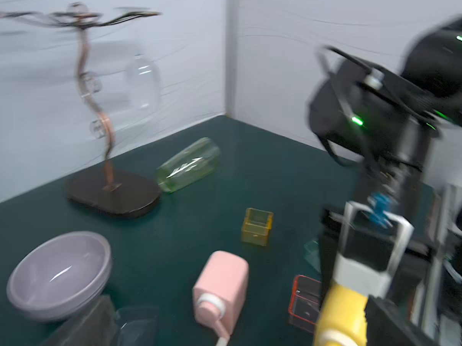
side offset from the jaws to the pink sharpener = left: 2.4 centimeters
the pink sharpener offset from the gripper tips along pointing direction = 15.5 centimeters
